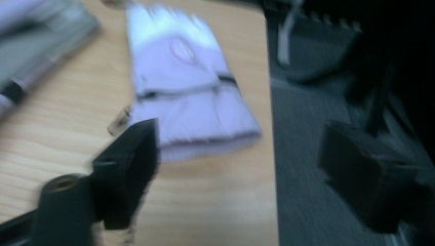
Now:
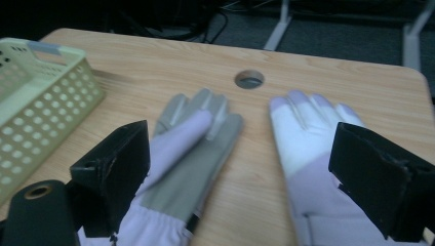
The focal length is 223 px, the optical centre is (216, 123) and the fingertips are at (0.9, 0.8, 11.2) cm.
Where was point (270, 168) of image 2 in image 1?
[124, 63]
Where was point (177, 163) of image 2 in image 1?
[4, 38]
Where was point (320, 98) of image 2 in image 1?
[178, 9]
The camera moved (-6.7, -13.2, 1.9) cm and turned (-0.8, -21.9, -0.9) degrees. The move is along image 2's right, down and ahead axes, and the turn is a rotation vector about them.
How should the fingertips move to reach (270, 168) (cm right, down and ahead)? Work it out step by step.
Match in image 1: (124, 63)
Lens distortion: small
Without the rotation = (124, 63) rotated by (0.8, 21.9, 0.9) degrees = (215, 64)
Disparity in y = 64 - 168 = -104 px
Pixels from centre = 64 - 123 = -59 px
Depth = (focal length * move down - pixels from centre * move ahead) / disparity = (223 * (-13.2) - (-59) * 1.9) / (-104) = (-2943.6 - (-112.1)) / (-104) = -2831.5 / (-104) = 27.2 cm
Right of the camera = (x - centre x) * depth / focal length = (270 - 216) * 27.2 / 223 = 6.6 cm
Down from the camera = (y - centre y) * depth / focal length = (168 - 123) * 27.2 / 223 = 5.5 cm
From the fingertips = (right, down, depth) - fingertips = (6.6, 5.5, 27.2) - (0.9, 0.8, 11.2) = (5.7, 4.7, 16.0) cm
Would closing now pinch that exact spot? no
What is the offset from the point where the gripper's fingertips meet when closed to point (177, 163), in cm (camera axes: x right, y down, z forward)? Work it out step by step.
Match in image 1: (4, 38)
Lens distortion: small
Without the rotation = (4, 38) rotated by (0.8, 21.9, 0.9) degrees = (128, 52)
Disparity in y = 52 - 163 = -111 px
Pixels from centre = 52 - 123 = -71 px
Depth = (focal length * move down - pixels from centre * move ahead) / disparity = (223 * (-13.2) - (-71) * 1.9) / (-111) = (-2943.6 - (-134.9)) / (-111) = -2808.7 / (-111) = 25.3 cm
Right of the camera = (x - centre x) * depth / focal length = (177 - 216) * 25.3 / 223 = -4.4 cm
Down from the camera = (y - centre y) * depth / focal length = (163 - 123) * 25.3 / 223 = 4.5 cm
From the fingertips = (right, down, depth) - fingertips = (-4.4, 4.5, 25.3) - (0.9, 0.8, 11.2) = (-5.3, 3.7, 14.1) cm
Would closing now pinch that exact spot? no
